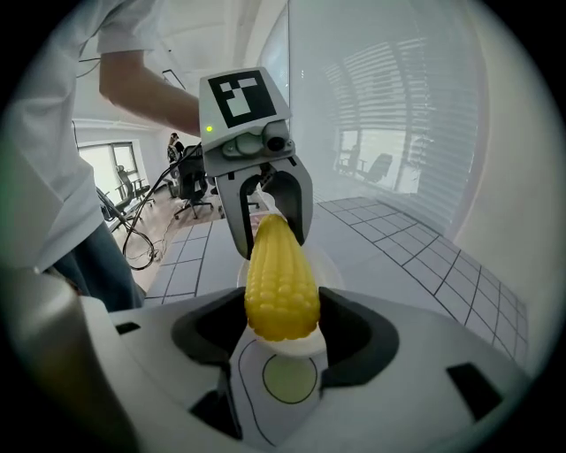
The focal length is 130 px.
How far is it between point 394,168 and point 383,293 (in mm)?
388

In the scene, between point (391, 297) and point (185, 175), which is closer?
point (391, 297)

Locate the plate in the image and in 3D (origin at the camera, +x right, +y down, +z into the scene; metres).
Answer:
[324, 267], at (0.058, 0.062, 0.180)

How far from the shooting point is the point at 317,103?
555mm

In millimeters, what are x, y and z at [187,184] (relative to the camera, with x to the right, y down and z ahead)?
(-1298, -540, 1558)

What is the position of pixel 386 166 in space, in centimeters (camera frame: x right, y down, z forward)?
(33.7, -18.5, 34.8)

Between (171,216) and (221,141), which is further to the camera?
(171,216)

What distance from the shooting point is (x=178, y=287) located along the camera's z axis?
152 millimetres

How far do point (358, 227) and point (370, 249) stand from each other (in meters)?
0.07

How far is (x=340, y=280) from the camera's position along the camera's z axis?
16.2 cm

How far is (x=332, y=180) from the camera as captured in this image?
62.5 cm

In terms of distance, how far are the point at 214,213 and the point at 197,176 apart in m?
0.64

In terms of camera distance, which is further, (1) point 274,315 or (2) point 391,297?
(2) point 391,297

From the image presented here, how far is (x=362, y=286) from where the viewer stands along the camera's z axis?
15.2cm

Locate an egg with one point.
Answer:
(290, 379)

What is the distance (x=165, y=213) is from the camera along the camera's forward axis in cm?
214.2

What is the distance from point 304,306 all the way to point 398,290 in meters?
0.16

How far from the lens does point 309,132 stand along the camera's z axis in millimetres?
698

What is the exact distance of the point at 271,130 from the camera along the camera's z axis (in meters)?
0.11
